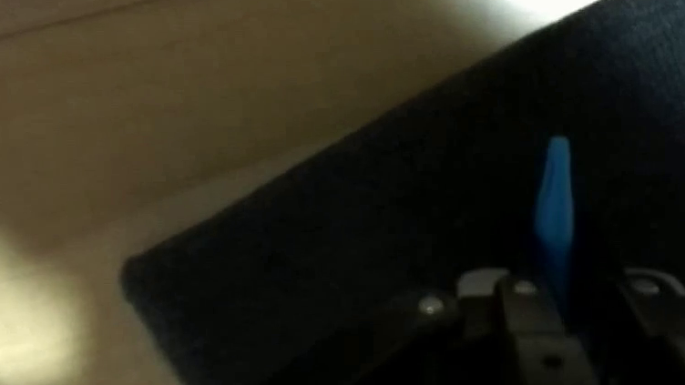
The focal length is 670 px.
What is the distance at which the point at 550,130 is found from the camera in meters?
0.174

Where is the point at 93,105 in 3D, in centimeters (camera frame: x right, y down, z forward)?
(-7.1, -2.5, 20.3)

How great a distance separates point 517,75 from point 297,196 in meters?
0.067

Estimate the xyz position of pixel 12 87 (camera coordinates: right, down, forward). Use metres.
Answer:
(-0.093, -0.030, 0.204)

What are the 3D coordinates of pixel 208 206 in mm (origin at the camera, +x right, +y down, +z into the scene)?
(-39, 4, 206)

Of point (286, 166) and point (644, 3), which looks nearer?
point (644, 3)

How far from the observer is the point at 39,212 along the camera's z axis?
21.0cm

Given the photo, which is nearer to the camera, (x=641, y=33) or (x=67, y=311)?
(x=641, y=33)

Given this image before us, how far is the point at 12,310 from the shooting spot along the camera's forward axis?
0.710 ft

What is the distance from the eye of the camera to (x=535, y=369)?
0.093 meters

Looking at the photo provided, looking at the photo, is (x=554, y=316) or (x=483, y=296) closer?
(x=554, y=316)

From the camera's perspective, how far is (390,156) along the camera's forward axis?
0.178 meters

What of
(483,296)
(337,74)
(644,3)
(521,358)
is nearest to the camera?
(521,358)

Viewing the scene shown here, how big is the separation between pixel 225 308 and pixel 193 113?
0.188 ft

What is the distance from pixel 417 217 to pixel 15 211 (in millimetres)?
120

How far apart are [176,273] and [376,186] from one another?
0.060 m

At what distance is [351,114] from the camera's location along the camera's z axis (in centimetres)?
19.7

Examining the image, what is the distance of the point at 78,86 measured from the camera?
0.663 feet

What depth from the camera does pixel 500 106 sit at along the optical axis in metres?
0.174

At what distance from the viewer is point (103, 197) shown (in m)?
0.208

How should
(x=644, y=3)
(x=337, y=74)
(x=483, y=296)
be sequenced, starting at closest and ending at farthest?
1. (x=483, y=296)
2. (x=644, y=3)
3. (x=337, y=74)

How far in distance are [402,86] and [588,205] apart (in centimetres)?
6.3

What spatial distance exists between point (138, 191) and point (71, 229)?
0.077 ft
